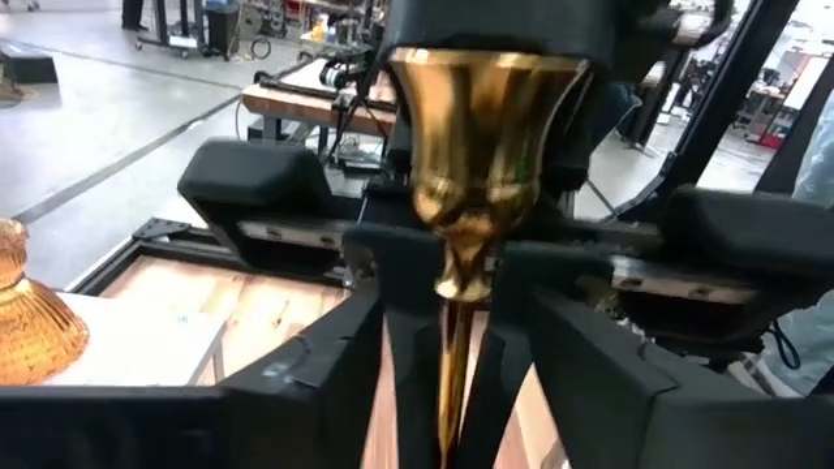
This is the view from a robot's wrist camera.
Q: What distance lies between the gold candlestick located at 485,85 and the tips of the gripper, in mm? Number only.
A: 56
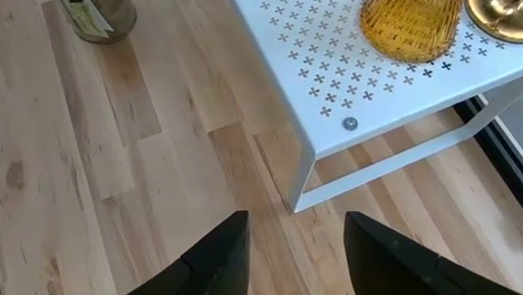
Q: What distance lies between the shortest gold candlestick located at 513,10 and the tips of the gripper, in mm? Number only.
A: 257
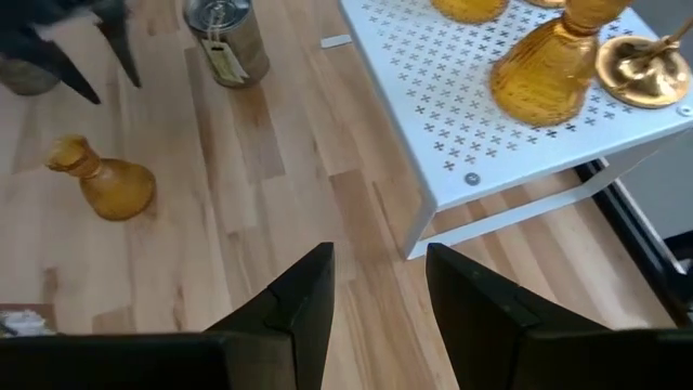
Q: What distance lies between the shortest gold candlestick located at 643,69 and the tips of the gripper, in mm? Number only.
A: 267
